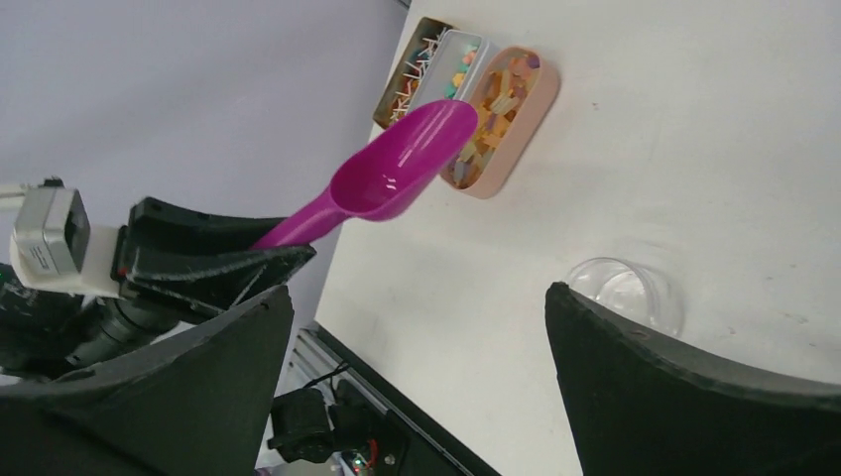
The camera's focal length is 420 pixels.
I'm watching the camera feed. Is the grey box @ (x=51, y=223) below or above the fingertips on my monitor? above
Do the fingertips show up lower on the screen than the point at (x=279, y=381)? no
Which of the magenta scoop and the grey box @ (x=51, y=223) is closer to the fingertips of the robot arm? the magenta scoop
